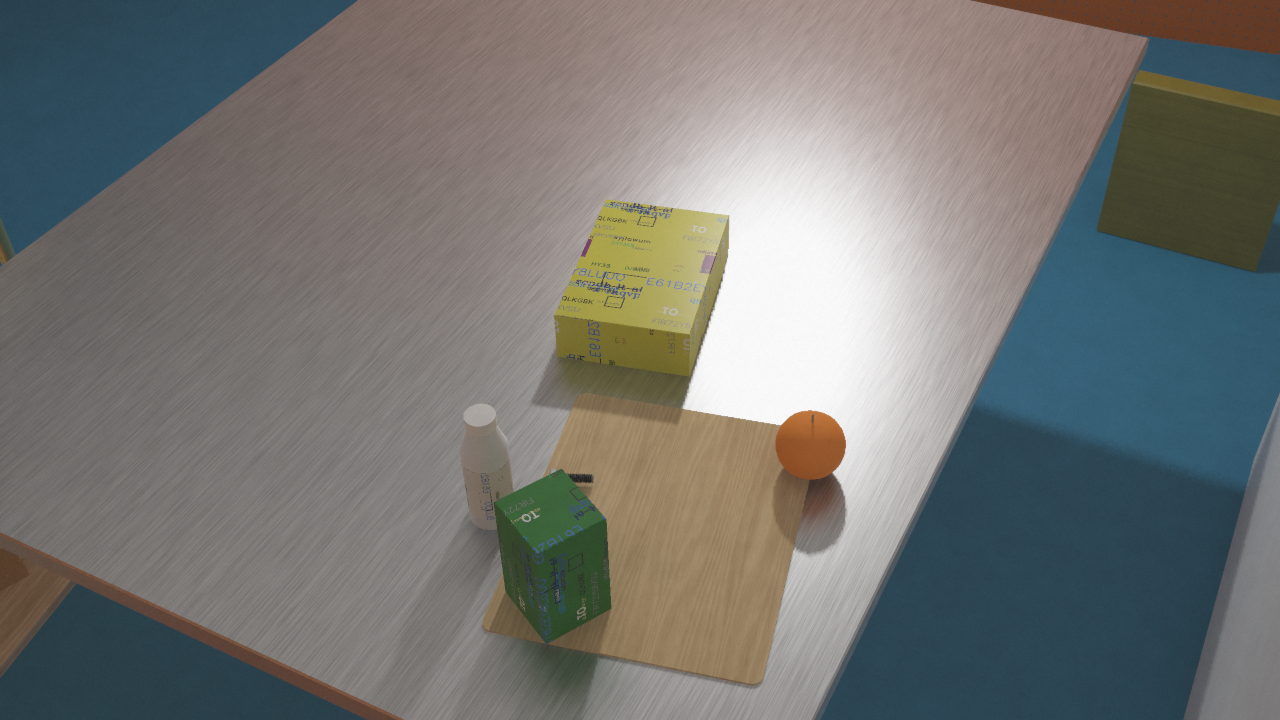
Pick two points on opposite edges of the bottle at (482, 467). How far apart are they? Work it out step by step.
Actual size ≈ 4.4 cm
Edges: (463, 470), (510, 463)
Apparent size = √((510 - 463)² + (470 - 463)²) = 48 px
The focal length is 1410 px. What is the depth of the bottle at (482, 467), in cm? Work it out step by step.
Depth = focal length · actual size / apparent size = 1410 · 4.4 / 48 = 129.3 cm
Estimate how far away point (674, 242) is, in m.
1.604
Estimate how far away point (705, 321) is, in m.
1.579
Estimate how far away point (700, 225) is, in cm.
162.7
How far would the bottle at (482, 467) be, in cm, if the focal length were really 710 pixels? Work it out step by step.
Depth = focal length · actual size / apparent size = 710 · 4.4 / 48 = 65.1 cm
